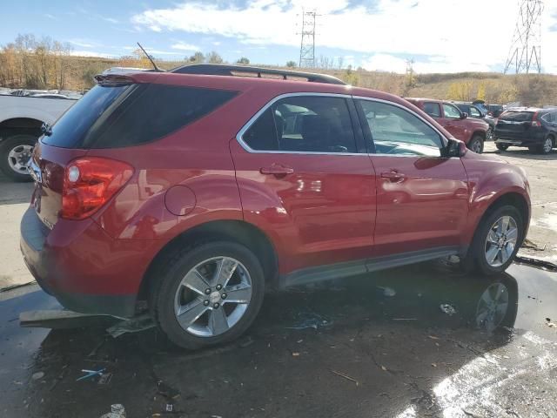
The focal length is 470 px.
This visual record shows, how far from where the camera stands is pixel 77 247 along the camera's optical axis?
2.71 m

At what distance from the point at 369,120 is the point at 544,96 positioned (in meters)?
89.4

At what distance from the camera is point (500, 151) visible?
1881 cm

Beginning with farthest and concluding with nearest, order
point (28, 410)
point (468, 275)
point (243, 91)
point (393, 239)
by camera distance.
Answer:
point (468, 275)
point (393, 239)
point (243, 91)
point (28, 410)

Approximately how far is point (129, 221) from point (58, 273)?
0.51 meters

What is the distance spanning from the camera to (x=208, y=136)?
3.03m

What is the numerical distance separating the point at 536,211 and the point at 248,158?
21.9 feet

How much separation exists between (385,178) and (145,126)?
189 cm

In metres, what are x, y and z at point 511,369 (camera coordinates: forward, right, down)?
(3.17, 1.57, 1.08)

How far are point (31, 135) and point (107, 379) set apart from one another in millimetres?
6702

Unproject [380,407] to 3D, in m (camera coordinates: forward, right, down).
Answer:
(2.72, 0.59, 1.14)

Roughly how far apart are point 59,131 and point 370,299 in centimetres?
284

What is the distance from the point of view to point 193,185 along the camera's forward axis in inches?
114

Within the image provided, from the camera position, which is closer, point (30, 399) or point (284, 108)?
point (30, 399)

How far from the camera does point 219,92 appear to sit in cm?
318

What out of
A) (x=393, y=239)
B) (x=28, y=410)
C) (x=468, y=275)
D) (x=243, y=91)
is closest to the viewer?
(x=28, y=410)

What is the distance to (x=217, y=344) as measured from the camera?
3.30m

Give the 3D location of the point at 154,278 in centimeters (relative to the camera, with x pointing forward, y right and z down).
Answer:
(297, -78, 44)

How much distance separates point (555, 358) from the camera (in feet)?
11.0

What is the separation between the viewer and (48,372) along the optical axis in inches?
115

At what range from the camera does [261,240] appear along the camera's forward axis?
3324 mm

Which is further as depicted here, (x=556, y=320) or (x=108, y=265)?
(x=556, y=320)

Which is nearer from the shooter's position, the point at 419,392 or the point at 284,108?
the point at 419,392
